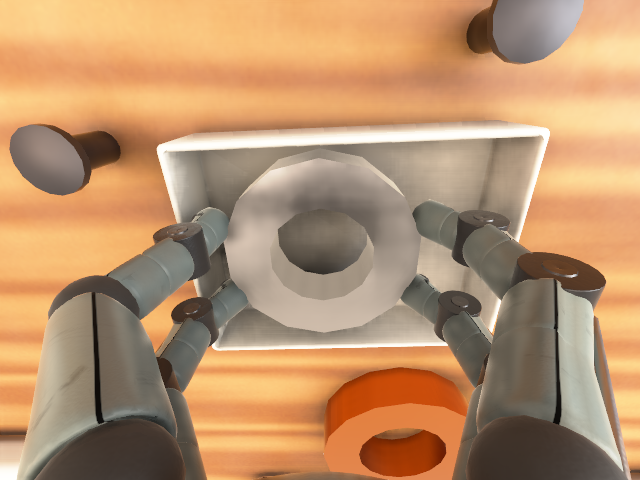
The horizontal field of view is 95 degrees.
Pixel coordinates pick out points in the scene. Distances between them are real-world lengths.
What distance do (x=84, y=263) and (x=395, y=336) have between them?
0.621ft

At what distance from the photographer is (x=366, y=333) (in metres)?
0.166

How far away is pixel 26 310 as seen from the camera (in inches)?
7.73

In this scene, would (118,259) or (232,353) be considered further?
(232,353)

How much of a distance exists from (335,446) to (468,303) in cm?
16.4

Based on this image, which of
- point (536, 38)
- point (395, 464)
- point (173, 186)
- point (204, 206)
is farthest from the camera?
point (395, 464)

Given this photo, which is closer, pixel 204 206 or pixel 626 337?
pixel 204 206

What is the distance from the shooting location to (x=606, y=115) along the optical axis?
0.139 meters

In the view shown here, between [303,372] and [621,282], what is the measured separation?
0.213m

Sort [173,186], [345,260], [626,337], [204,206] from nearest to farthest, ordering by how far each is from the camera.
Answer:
[173,186], [204,206], [345,260], [626,337]

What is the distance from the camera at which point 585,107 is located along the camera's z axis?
5.41 inches

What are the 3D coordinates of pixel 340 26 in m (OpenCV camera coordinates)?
(0.009, -0.090, 0.125)

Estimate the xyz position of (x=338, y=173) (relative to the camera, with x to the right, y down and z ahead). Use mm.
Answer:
(7, -25, 113)

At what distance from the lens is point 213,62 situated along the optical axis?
0.430ft

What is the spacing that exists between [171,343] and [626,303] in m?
0.261

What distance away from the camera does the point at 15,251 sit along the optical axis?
17.6 centimetres

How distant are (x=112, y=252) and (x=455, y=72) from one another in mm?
206

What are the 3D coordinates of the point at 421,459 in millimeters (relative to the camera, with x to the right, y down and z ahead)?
(81, 175, 236)

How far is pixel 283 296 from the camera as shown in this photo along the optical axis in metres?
0.139

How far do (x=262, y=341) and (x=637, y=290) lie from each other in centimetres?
23.1

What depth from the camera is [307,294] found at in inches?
5.56

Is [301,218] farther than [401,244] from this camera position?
Yes

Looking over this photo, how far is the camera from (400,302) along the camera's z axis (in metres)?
0.186
